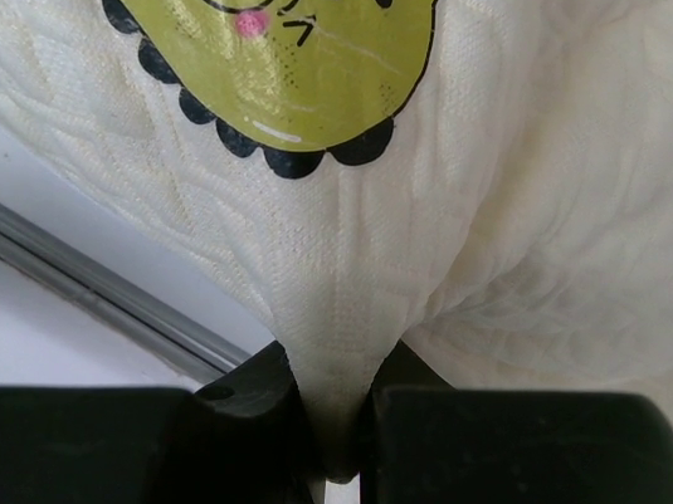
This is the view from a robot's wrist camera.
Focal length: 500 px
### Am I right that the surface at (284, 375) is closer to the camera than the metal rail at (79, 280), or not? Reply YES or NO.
YES

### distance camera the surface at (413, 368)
3.5 inches

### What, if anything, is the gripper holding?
A pale, printed cloth item.

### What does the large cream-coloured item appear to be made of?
It appears to be made of soft, textured fabric.

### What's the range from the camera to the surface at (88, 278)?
16.3 inches

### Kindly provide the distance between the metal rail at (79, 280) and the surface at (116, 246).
2.3 inches

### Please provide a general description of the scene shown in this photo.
A pale, cream-coloured textured cloth bearing a yellow-green cartoon print with a black scalloped edge fills much of the view. Its lower part is gathered between two dark gripper fingers at the bottom of the photo. A grey rail-like strip runs diagonally across a white surface on the left.

